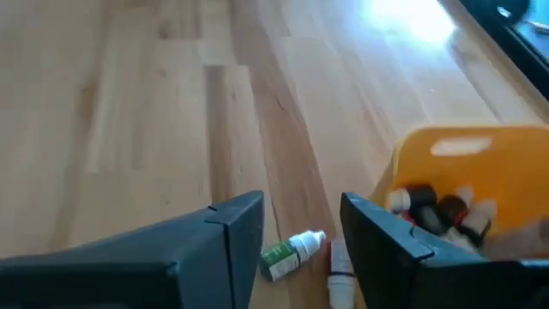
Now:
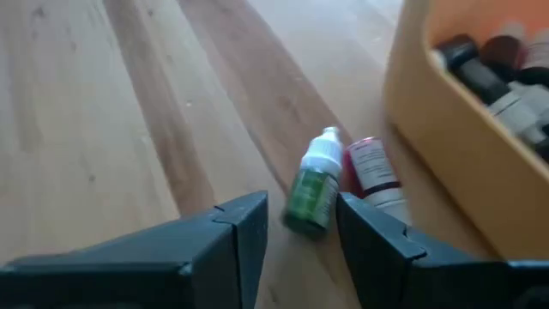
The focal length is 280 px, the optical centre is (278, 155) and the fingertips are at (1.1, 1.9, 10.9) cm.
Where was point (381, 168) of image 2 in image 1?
[345, 262]
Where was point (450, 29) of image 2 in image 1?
[423, 180]
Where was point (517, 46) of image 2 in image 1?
[463, 207]
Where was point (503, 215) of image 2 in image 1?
out of view
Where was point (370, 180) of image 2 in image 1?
[337, 266]
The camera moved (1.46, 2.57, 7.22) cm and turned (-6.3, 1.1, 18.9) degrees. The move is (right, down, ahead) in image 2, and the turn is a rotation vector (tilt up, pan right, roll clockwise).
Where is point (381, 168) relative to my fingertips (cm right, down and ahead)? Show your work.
Same point in image 1: (345, 262)
Lens distortion: small
With the camera's turn undone = (345, 262) rotated by (6.3, -1.1, -18.9) degrees = (362, 203)
Disparity in y = 203 - 168 = 35 px
Pixels from centre = 203 - 155 = 48 px
Depth = (focal length * move down - pixels from centre * move ahead) / disparity = (280 * 2.57 - 48 * 7.22) / 35 = (719.6 - 346.56) / 35 = 373.04 / 35 = 10.7 cm
Right of the camera = (x - centre x) * depth / focal length = (381 - 278) * 10.7 / 280 = 3.9 cm
Down from the camera = (y - centre y) * depth / focal length = (168 - 155) * 10.7 / 280 = 0.5 cm
From the fingertips = (right, down, depth) - fingertips = (3.9, 0.5, 10.7) - (1.1, 1.9, 10.9) = (2.8, -1.4, -0.2) cm
Between the fingers? maybe
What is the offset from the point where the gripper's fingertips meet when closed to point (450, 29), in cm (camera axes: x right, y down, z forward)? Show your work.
Same point in image 1: (423, 180)
Lens distortion: small
With the camera's turn undone = (423, 180) rotated by (6.3, -1.1, -18.9) degrees = (412, 102)
Disparity in y = 102 - 29 = 73 px
Pixels from centre = 102 - 155 = -53 px
Depth = (focal length * move down - pixels from centre * move ahead) / disparity = (280 * 2.57 - (-53) * 7.22) / 73 = (719.6 - (-382.66)) / 73 = 1102.26 / 73 = 15.1 cm
Right of the camera ~ 9.4 cm
Down from the camera ~ -6.9 cm
From the fingertips = (right, down, depth) - fingertips = (9.4, -6.9, 15.1) - (1.1, 1.9, 10.9) = (8.3, -8.8, 4.2) cm
Between the fingers? no
